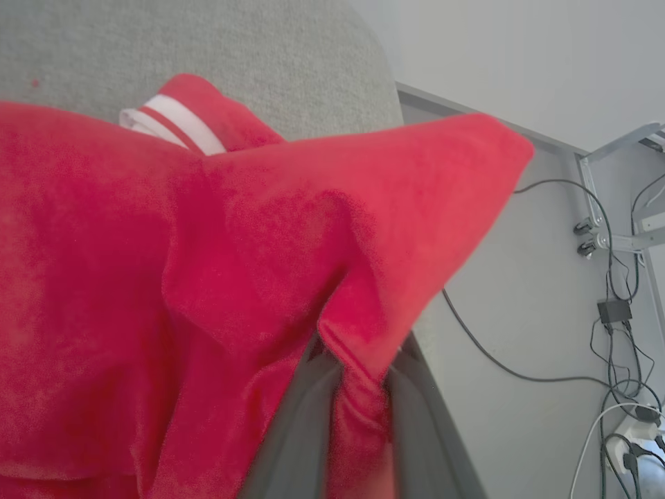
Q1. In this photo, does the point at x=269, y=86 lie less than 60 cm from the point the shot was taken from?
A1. yep

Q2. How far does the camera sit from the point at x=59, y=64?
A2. It's about 18.3 cm away.

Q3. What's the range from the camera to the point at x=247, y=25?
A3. It's 26.0 cm away.

